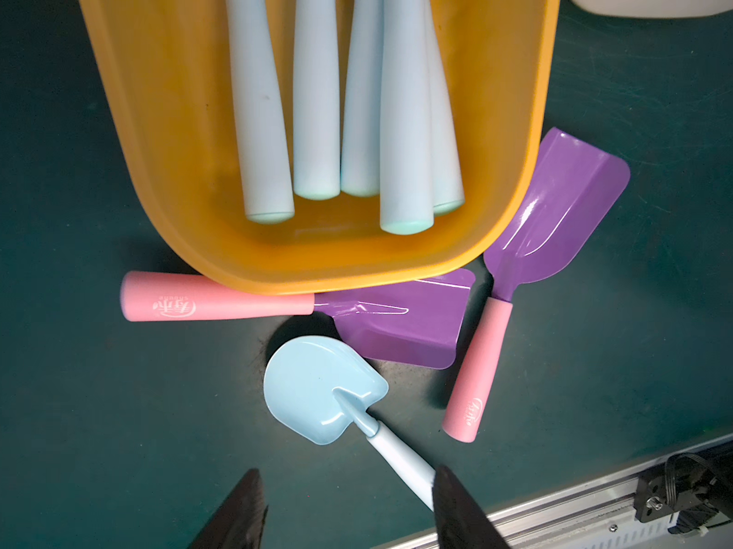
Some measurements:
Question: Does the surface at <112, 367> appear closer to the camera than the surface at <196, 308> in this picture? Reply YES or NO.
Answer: NO

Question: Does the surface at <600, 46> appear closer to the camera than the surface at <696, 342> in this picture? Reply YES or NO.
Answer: YES

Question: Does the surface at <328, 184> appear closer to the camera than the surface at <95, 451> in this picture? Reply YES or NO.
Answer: YES

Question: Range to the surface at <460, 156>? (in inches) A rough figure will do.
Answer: The surface at <460, 156> sits 7 inches from the camera.

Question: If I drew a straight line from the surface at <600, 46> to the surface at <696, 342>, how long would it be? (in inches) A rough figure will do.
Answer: The vector from the surface at <600, 46> to the surface at <696, 342> has a length of 11 inches.

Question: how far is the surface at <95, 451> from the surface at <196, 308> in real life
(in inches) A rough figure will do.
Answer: The distance separating the surface at <196, 308> and the surface at <95, 451> is roughly 6 inches.

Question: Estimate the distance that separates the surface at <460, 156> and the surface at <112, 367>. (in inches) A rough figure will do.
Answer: Measured point to point, the surface at <460, 156> and the surface at <112, 367> are 10 inches apart.

